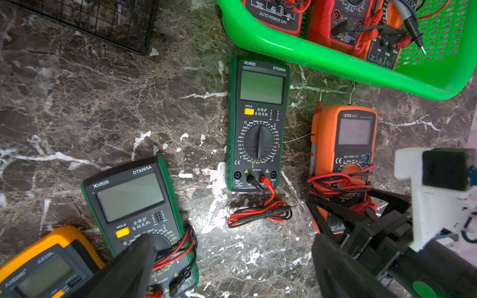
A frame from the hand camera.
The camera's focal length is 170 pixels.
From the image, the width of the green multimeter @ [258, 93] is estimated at 8.0 cm.
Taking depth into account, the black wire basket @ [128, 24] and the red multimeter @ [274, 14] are 16.9 cm apart.
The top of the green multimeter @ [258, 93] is 2.9 cm above the table.
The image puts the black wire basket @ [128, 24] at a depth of 19.3 cm.
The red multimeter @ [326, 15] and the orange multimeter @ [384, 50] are 13.1 cm apart.
